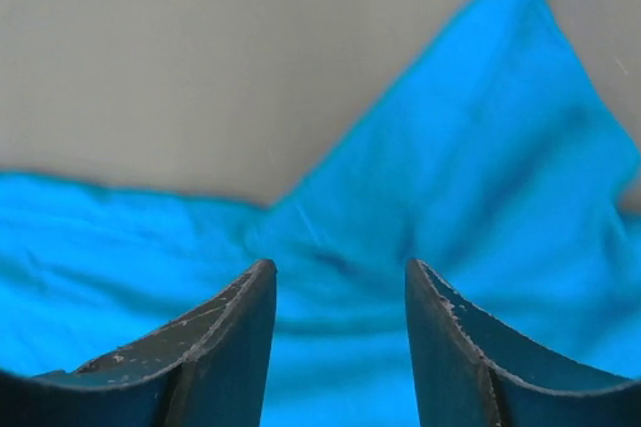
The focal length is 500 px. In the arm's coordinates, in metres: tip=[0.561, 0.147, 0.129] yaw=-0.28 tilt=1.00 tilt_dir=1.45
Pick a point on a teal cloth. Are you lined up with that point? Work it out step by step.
Teal cloth: at (487, 169)
Spot straight below the gripper: (389, 265)
Gap right in the picture ≈ 0.047 m
Gap up in the picture ≈ 0.046 m
Picture right, in the arm's axes = (cos(yaw), sin(yaw)) = (cos(-0.28), sin(-0.28)) = (0.961, -0.276)
Picture up, in the arm's axes = (-sin(yaw), cos(yaw)) = (0.276, 0.961)
Move = gap right × picture right + gap up × picture up = 0.047 × (0.961, -0.276) + 0.046 × (0.276, 0.961) = (0.058, 0.031) m
Goal = tip + move = (0.561, 0.147) + (0.058, 0.031) = (0.619, 0.178) m
Length of the move = √(0.058² + 0.031²) = 0.066 m
Lined up (within 0.02 m)? 0.066 ≥ 0.02, so no
